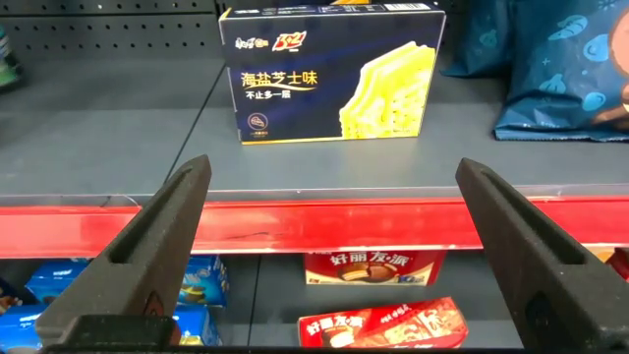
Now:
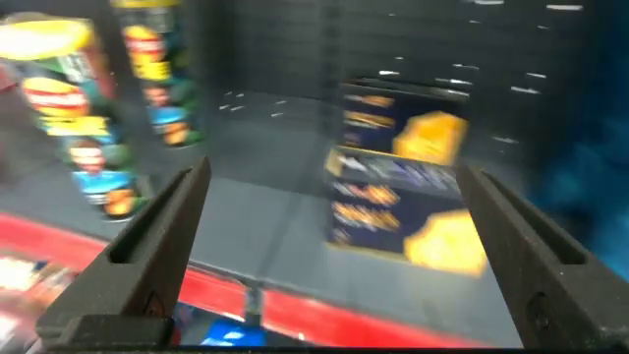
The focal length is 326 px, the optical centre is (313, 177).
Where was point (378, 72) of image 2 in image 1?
out of view
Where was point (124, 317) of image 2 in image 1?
on the gripper
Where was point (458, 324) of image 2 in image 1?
[413, 180]
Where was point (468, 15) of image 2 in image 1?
out of view
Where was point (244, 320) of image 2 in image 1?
hidden
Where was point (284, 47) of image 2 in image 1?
out of view
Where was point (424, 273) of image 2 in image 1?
[363, 147]
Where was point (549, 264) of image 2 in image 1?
on the gripper
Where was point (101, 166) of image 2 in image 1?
out of view
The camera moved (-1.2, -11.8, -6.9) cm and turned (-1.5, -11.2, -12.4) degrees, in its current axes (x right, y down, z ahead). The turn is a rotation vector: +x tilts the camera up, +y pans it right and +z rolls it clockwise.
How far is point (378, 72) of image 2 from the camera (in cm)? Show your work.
Match in image 1: out of view, so can't triangulate
Estimated depth ≈ 47.7 cm
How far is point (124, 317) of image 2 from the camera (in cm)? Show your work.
Match in image 1: it moves with the camera, so can't triangulate
Estimated depth ≈ 6.0 cm
